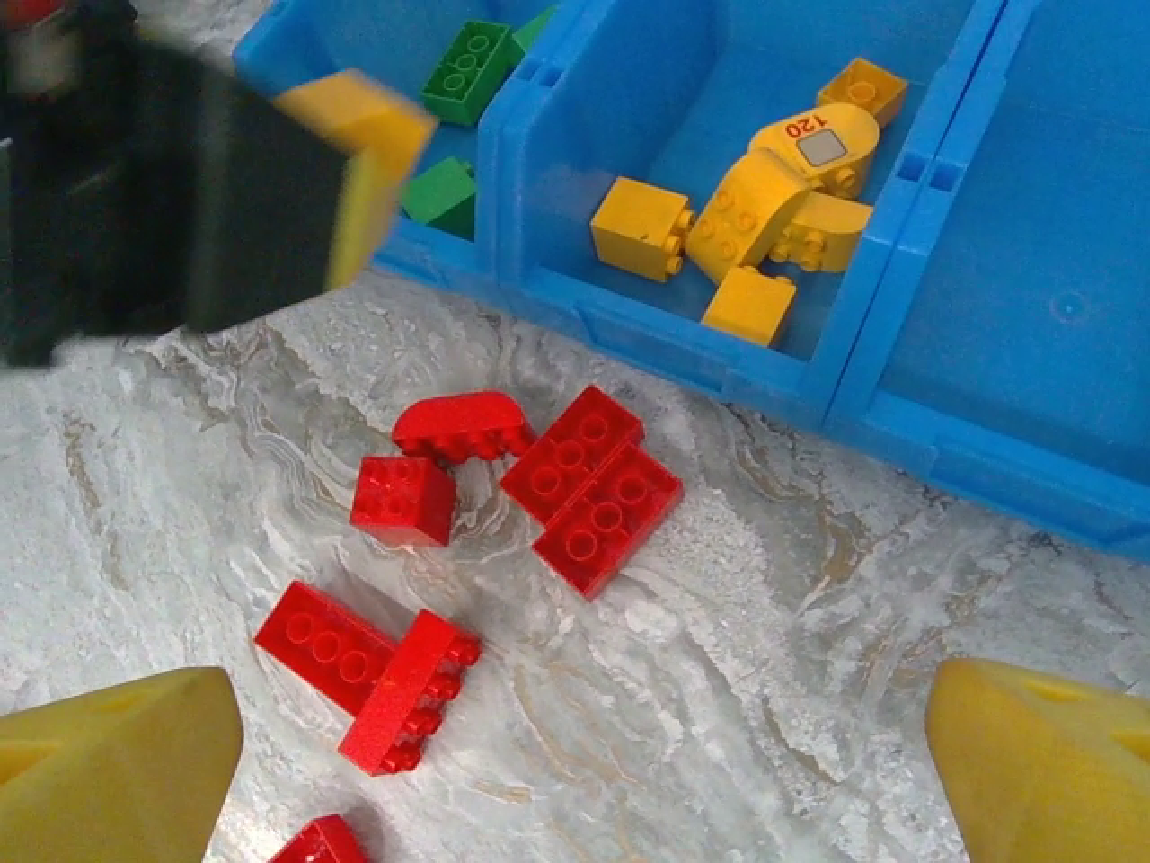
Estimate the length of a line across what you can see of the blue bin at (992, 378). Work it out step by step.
Physical size ≈ 16.5 cm
Edge pixels: (988, 45), (988, 502)
Apparent size = 502 − 45 = 457 px
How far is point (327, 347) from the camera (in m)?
0.389
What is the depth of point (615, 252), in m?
0.352
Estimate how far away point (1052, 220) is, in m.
0.335
